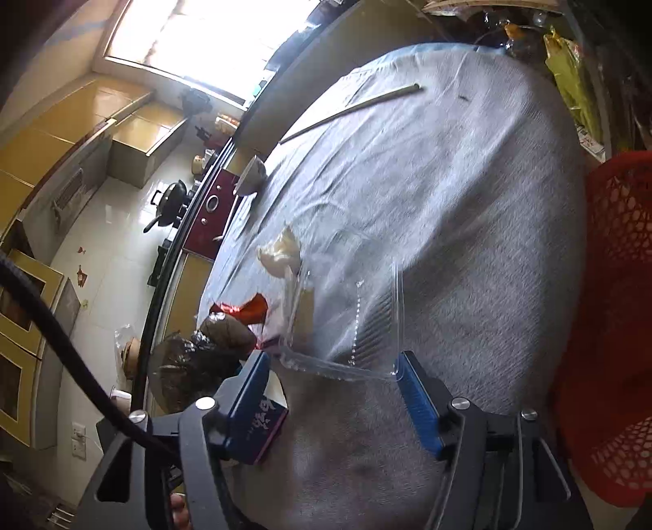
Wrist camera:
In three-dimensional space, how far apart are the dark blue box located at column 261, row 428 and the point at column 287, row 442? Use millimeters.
27 mm.
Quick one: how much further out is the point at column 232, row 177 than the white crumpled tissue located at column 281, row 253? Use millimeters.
927 mm.
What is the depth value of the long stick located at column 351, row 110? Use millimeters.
320 mm.
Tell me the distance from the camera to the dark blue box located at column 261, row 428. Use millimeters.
191 mm.
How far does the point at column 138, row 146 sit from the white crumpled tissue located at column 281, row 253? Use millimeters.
1703 mm.
